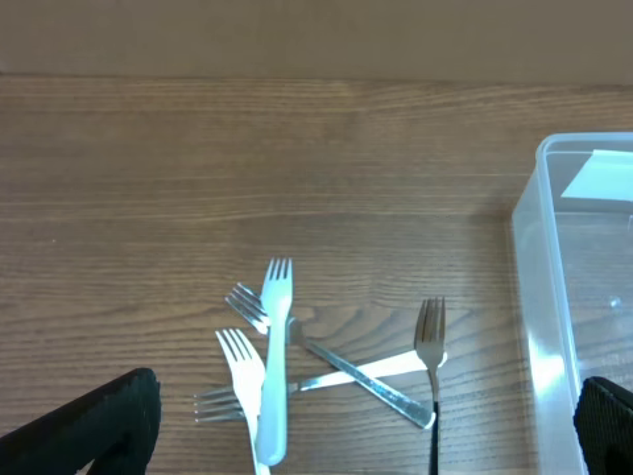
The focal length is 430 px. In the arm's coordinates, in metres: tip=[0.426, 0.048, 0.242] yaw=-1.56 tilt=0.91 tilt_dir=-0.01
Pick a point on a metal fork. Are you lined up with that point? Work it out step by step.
Metal fork: at (429, 338)
Where the gripper would land if lowered vertically: (359, 428)
Error right in the picture: about 0.056 m
Error up in the picture: about 0.069 m
Picture right, in the arm's axes = (cos(yaw), sin(yaw)) = (cos(-1.56), sin(-1.56)) = (0.011, -1.000)
Picture up, in the arm's axes = (-sin(yaw), cos(yaw)) = (1.000, 0.011)
Move = error right * picture right + error up * picture up = 0.056 * (0.011, -1.000) + 0.069 * (1.000, 0.011) = (0.070, -0.055) m
Target = tip + move = (0.426, 0.048) + (0.070, -0.055) = (0.496, -0.007) m
Length of the move = sqrt(0.070^2 + (-0.055)^2) = 0.089 m
Lined up (within 0.02 m)? 0.089 >= 0.02, so no
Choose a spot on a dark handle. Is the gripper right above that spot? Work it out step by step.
Dark handle: at (435, 430)
Where the gripper would land if lowered vertically: (359, 428)
Error right in the picture: about 0.057 m
Error up in the picture: about -0.001 m
Picture right, in the arm's axes = (cos(yaw), sin(yaw)) = (cos(-1.56), sin(-1.56)) = (0.011, -1.000)
Picture up, in the arm's axes = (-sin(yaw), cos(yaw)) = (1.000, 0.011)
Move = error right * picture right + error up * picture up = 0.057 * (0.011, -1.000) + (-0.001) * (1.000, 0.011) = (0.000, -0.057) m
Target = tip + move = (0.426, 0.048) + (0.000, -0.057) = (0.426, -0.009) m
Length of the move = sqrt(0.000^2 + (-0.057)^2) = 0.057 m
Lined up (within 0.02 m)? 0.057 >= 0.02, so no
